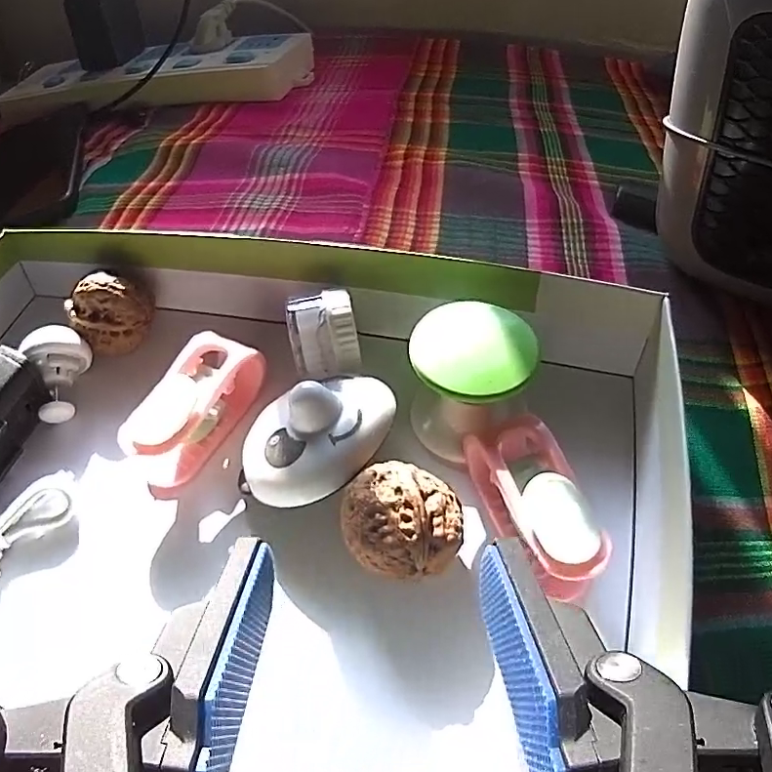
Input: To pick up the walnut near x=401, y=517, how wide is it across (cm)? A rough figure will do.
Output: Best guess: 3 cm.
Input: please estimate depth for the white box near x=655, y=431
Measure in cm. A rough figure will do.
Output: Approximately 14 cm.
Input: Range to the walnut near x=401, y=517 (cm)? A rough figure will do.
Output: It's 13 cm away.
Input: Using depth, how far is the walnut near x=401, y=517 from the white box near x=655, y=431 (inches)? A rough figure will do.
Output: Somewhere around 3 in.
